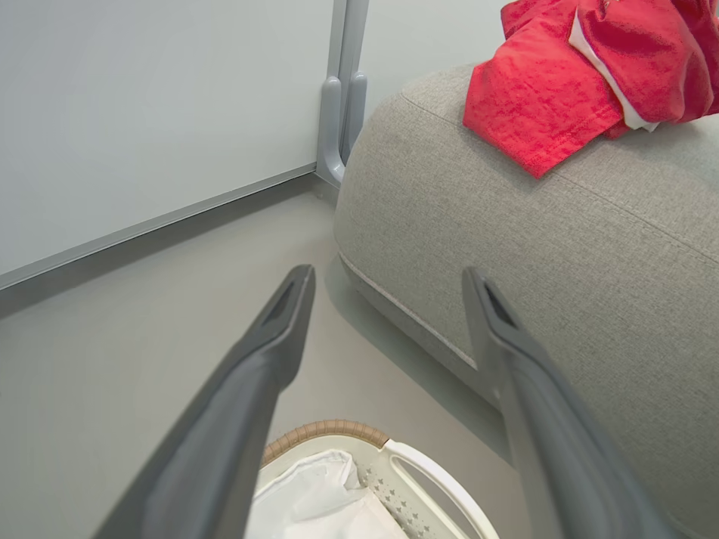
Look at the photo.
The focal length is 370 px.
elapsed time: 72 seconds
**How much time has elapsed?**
The elapsed time is 72 seconds.

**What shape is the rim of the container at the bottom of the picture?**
The visible part of the rim is curved and rounded.

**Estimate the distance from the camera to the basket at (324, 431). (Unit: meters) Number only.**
0.297

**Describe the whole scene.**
A gripper with two dark gray fingers reaches over a plain gray floor. A gray upholstered seat with red fabric draped on top is on the right, and a pale basket holding white material is below. Plain whitish panels with a gray frame stand in the background.

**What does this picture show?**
It shows a two-fingered gripper above a light-colored basket, next to a gray padded piece of furniture with a red cloth item on it.

